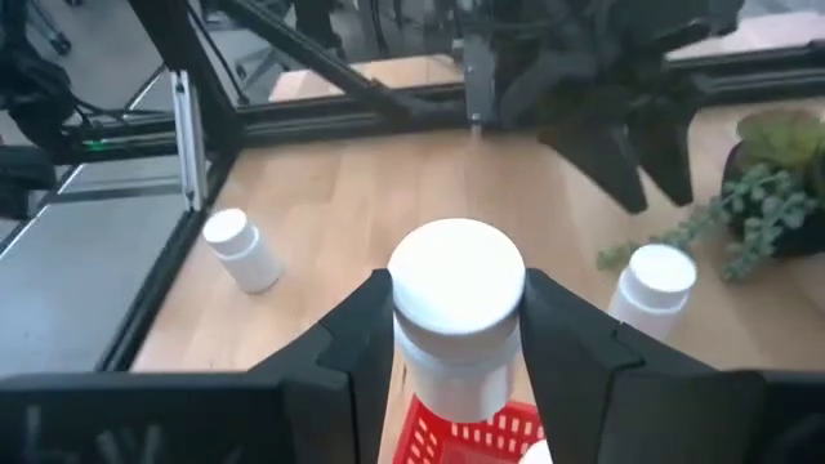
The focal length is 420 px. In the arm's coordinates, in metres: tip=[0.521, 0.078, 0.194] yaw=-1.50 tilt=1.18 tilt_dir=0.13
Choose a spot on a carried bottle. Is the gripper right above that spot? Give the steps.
Carried bottle: at (454, 324)
Where the gripper would land: (451, 303)
Offset right in the image ≈ 0.001 m
Offset up in the image ≈ -0.013 m
Image right, in the arm's axes = (cos(yaw), sin(yaw)) = (cos(-1.50), sin(-1.50)) = (0.071, -0.997)
Image up, in the arm's axes = (-sin(yaw), cos(yaw)) = (0.997, 0.071)
Move = offset right × image right + offset up × image up = 0.001 × (0.071, -0.997) + (-0.013) × (0.997, 0.071) = (-0.013, -0.002) m
Goal = tip + move = (0.521, 0.078) + (-0.013, -0.002) = (0.508, 0.076) m
Distance to move = √((-0.013)² + (-0.002)²) = 0.013 m
Lined up (within 0.02 m)? 0.013 < 0.02, so yes
